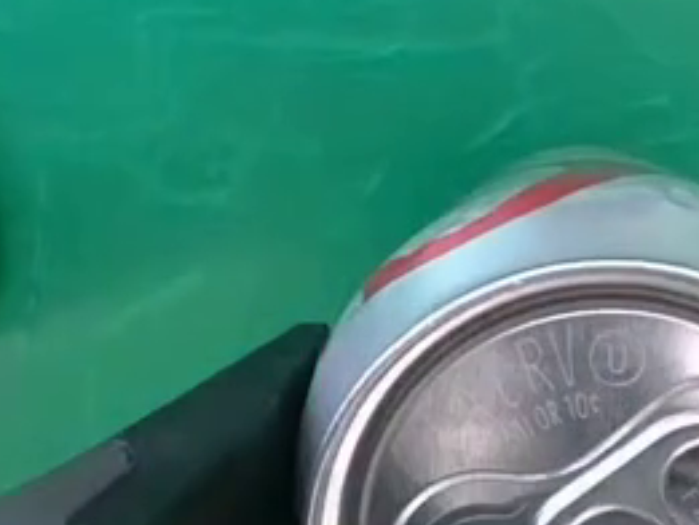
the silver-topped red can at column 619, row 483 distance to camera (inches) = 3
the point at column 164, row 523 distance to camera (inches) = 3
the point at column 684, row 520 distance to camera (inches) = 3
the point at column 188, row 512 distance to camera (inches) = 3
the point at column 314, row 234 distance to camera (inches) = 9
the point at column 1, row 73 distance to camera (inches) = 9
